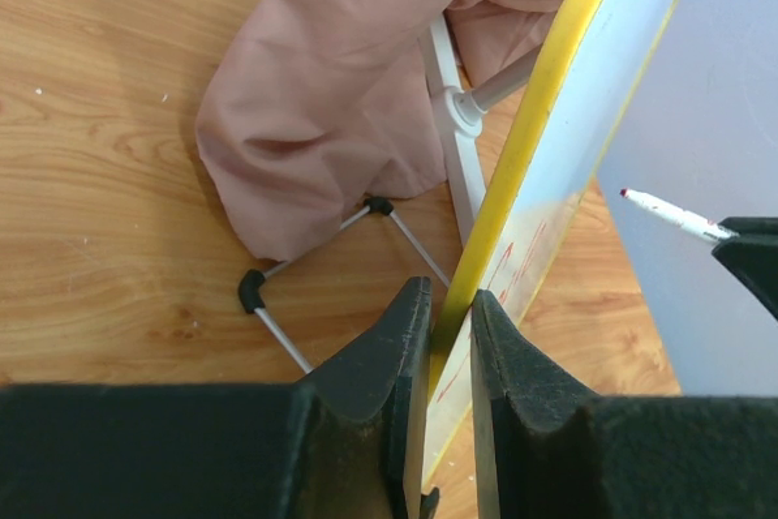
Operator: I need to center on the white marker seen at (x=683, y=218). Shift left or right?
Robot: Right
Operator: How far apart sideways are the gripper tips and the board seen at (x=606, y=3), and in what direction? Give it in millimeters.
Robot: Right 32 millimeters
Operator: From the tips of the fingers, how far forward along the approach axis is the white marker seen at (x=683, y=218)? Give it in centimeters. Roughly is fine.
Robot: 9 centimeters
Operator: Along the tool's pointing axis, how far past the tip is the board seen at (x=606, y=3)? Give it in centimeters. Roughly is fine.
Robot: 3 centimeters
